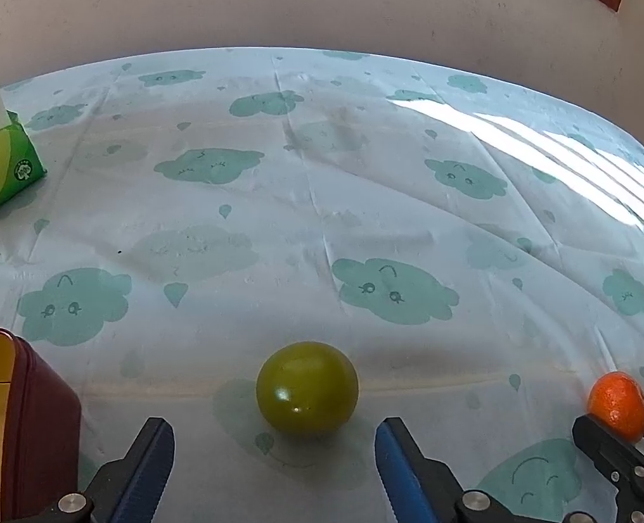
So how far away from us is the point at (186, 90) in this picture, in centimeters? 32.8 cm
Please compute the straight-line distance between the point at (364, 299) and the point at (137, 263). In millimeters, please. 118 mm
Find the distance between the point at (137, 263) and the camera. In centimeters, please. 18.6 cm
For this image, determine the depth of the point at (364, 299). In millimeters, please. 190 mm
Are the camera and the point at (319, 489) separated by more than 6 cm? Yep
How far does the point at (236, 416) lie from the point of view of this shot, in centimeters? 14.3 cm
